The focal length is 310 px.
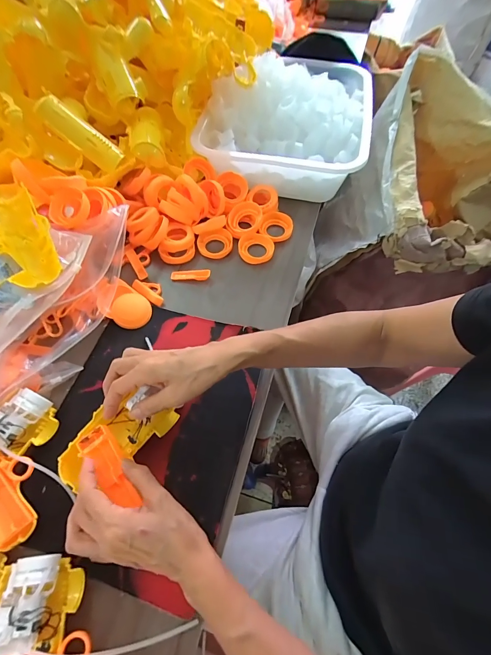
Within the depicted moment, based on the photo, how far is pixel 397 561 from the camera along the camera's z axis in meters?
0.228

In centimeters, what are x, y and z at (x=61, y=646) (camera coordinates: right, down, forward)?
(-15.4, 26.9, 24.3)

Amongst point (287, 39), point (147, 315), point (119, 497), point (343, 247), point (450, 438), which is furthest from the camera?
point (287, 39)

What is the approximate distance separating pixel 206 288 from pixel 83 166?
0.302 m

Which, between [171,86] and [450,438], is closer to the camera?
[450,438]

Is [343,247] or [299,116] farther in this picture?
[343,247]

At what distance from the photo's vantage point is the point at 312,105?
1.849ft

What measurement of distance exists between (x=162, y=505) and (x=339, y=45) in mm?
854

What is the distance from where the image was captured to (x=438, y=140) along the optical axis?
0.692 meters

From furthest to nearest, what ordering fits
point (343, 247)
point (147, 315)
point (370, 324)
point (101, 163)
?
1. point (343, 247)
2. point (101, 163)
3. point (147, 315)
4. point (370, 324)

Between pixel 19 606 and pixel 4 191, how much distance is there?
0.477 meters

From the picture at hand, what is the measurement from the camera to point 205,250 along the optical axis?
518 millimetres

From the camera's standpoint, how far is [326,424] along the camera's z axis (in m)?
0.507

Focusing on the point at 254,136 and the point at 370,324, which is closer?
the point at 370,324

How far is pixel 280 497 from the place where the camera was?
509 millimetres

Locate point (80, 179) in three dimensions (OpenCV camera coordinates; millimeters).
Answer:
(-248, -219, 477)

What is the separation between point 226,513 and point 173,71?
0.715m

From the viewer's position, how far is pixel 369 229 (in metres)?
0.680

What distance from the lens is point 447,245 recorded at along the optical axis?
0.524m

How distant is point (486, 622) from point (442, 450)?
10.4cm

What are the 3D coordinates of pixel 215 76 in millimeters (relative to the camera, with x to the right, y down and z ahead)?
(-55, -455, 593)

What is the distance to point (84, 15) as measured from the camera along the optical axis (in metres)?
0.555

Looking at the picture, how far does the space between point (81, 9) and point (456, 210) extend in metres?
0.805
